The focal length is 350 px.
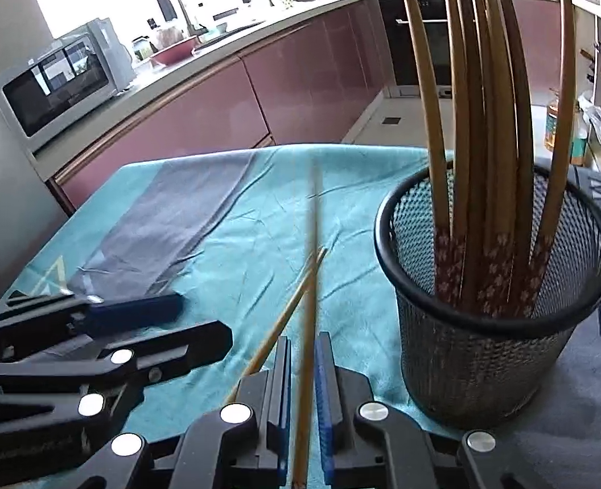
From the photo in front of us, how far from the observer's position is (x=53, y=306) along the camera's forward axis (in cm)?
13.7

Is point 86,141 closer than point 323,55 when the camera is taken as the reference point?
Yes

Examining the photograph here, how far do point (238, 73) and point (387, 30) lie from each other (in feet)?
4.75

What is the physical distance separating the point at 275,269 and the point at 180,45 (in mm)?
1093

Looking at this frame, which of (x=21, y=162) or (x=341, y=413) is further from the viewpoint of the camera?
(x=21, y=162)

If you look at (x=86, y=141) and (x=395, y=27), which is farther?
(x=395, y=27)

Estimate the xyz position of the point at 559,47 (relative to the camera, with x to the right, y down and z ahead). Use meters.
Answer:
(1.559, -1.212, 1.414)

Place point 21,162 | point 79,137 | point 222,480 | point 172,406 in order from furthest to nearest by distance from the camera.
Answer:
point 79,137
point 21,162
point 172,406
point 222,480

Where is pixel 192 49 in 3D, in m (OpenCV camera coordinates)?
(-0.375, -0.690, 1.049)

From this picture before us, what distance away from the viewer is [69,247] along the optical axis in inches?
15.84

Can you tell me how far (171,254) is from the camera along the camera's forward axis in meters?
0.31

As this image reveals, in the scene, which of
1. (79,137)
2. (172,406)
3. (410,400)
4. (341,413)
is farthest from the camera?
(79,137)

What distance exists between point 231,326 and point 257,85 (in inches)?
43.32

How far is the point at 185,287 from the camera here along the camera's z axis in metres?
0.28

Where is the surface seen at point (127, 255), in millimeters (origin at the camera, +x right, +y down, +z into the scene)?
(-183, 10, 337)

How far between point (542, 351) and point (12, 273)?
2.358 feet

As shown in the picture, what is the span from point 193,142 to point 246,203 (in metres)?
0.69

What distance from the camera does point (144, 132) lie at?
77.8 cm

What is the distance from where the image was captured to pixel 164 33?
4.131 feet

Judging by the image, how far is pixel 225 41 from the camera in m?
1.03

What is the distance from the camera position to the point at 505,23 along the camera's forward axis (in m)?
0.11

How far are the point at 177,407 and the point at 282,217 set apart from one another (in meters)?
0.18

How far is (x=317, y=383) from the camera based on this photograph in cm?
9.6
